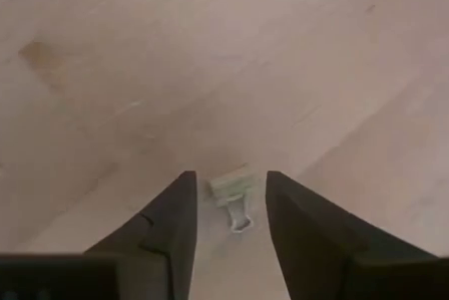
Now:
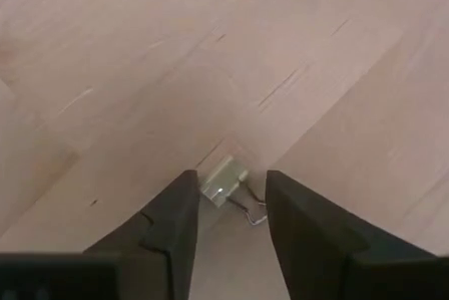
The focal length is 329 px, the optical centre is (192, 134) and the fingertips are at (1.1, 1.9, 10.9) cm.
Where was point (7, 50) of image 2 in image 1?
[55, 54]
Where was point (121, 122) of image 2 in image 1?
[159, 139]
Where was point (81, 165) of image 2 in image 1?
[119, 171]
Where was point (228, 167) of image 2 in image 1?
[244, 178]
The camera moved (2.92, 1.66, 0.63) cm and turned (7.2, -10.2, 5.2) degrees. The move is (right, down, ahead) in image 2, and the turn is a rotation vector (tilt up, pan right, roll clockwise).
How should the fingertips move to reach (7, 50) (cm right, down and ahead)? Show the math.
Same point in image 1: (55, 54)
Lens distortion: small
Without the rotation = (55, 54) rotated by (-7.2, 10.2, -5.2) degrees = (117, 109)
Disparity in x = 117 - 7 = 110 px
Pixels from centre = 117 - 192 = -75 px
Depth = (focal length · move right - pixels from centre · move ahead) / disparity = (329 · 2.92 - (-75) · 0.63) / 110 = (960.68 - (-47.25)) / 110 = 1007.93 / 110 = 9.2 cm
Right of the camera = (x - centre x) · depth / focal length = (7 - 192) · 9.2 / 329 = -5.2 cm
Down from the camera = (y - centre y) · depth / focal length = (50 - 134) · 9.2 / 329 = -2.3 cm
From the fingertips = (right, down, depth) - fingertips = (-5.2, -2.3, 9.2) - (1.1, 1.9, 10.9) = (-6.3, -4.2, -1.7) cm
Would the fingertips close on that exact spot? no
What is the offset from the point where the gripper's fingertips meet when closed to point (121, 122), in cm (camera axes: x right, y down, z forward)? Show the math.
Same point in image 1: (159, 139)
Lens distortion: small
Without the rotation = (159, 139) rotated by (-7.2, 10.2, -5.2) degrees = (220, 181)
Disparity in x = 220 - 121 = 99 px
Pixels from centre = 220 - 192 = 28 px
Depth = (focal length · move right - pixels from centre · move ahead) / disparity = (329 · 2.92 - 28 · 0.63) / 99 = (960.68 - 17.64) / 99 = 943.04 / 99 = 9.5 cm
Right of the camera = (x - centre x) · depth / focal length = (121 - 192) · 9.5 / 329 = -2.1 cm
Down from the camera = (y - centre y) · depth / focal length = (122 - 134) · 9.5 / 329 = -0.3 cm
From the fingertips = (right, down, depth) - fingertips = (-2.1, -0.3, 9.5) - (1.1, 1.9, 10.9) = (-3.2, -2.2, -1.4) cm
Would the fingertips close on that exact spot? no
